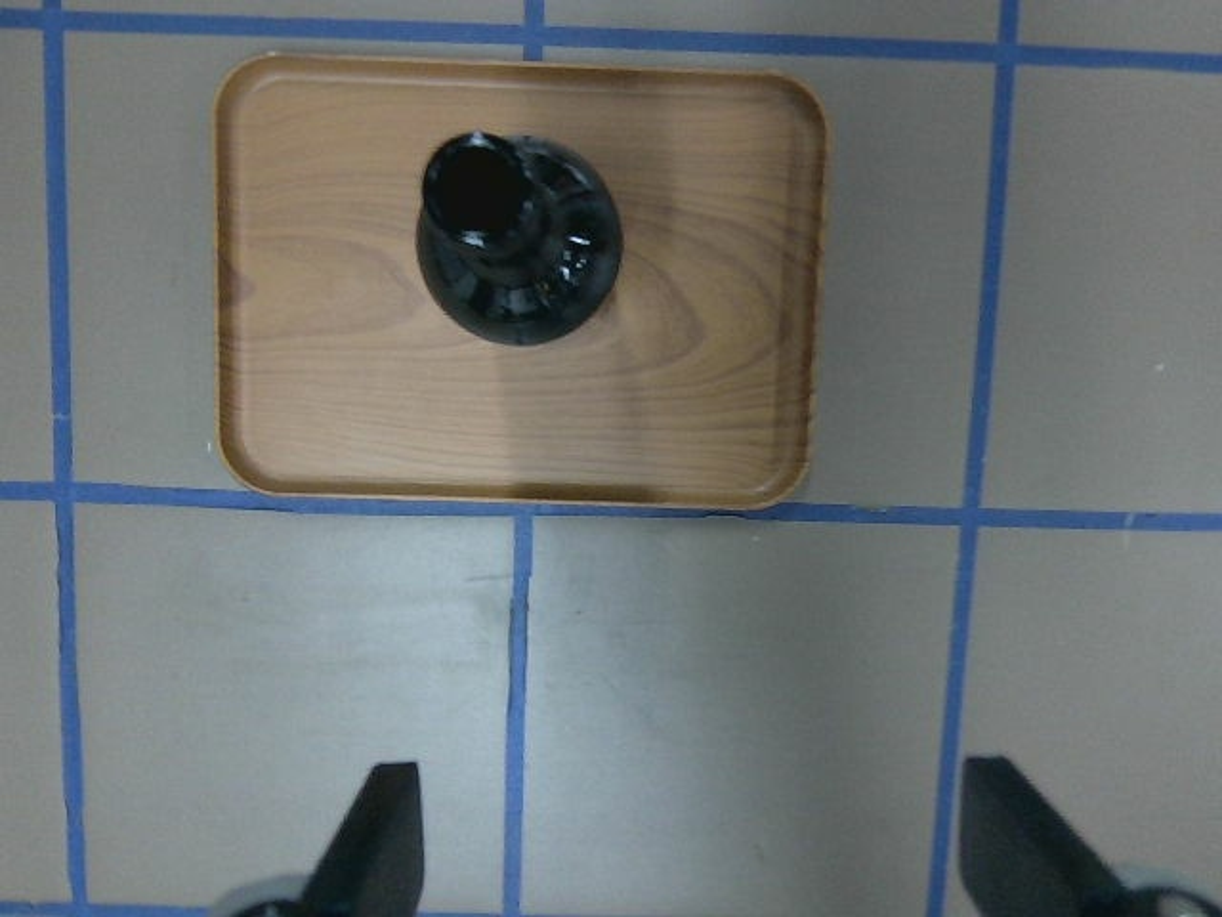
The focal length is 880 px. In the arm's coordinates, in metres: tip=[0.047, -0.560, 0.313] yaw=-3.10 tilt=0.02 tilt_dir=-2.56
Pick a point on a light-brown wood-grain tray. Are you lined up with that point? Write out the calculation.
Light-brown wood-grain tray: pixel (354, 390)
Going straight down, the gripper lands at: (631, 511)
Offset right in the image ≈ -0.145 m
Offset up in the image ≈ 0.066 m
Image right, in the arm's axes = (cos(yaw), sin(yaw)) = (cos(-3.10), sin(-3.10)) = (-0.999, -0.042)
Image up, in the arm's axes = (-sin(yaw), cos(yaw)) = (0.042, -0.999)
Move = offset right × image right + offset up × image up = -0.145 × (-0.999, -0.042) + 0.066 × (0.042, -0.999) = (0.148, -0.060) m
Goal = tip + move = (0.047, -0.560) + (0.148, -0.060) = (0.195, -0.620) m
Length of the move = √(0.148² + (-0.060)²) = 0.160 m
Lined up (within 0.02 m)? 0.160 ≥ 0.02, so no
